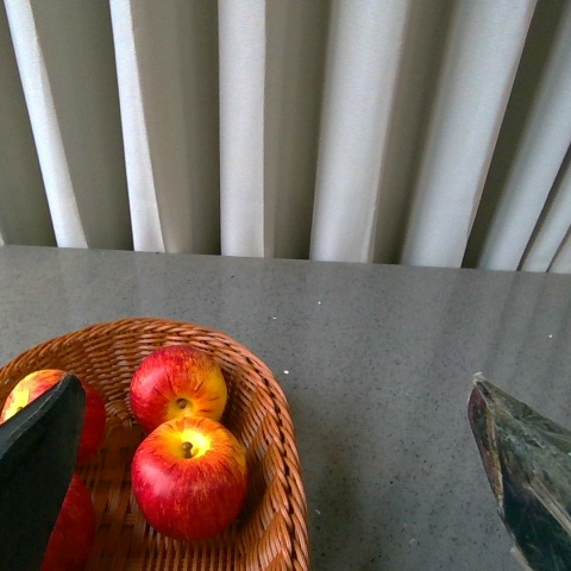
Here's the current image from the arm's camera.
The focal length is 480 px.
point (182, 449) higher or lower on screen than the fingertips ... Lower.
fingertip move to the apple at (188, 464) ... Left: 1.3 inches / down: 6.0 inches / forward: 4.3 inches.
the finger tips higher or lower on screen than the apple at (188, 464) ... Higher.
